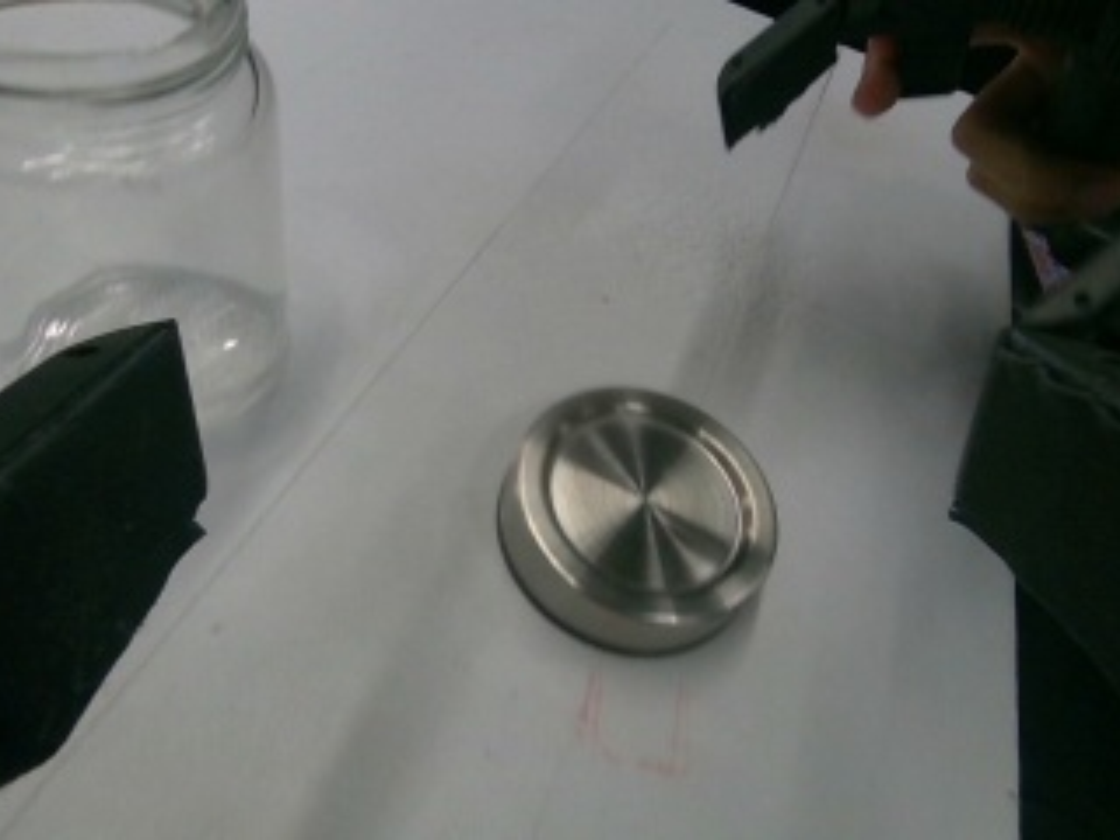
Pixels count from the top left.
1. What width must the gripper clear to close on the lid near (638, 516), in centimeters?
6.8 centimeters
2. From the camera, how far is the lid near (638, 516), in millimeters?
193 millimeters
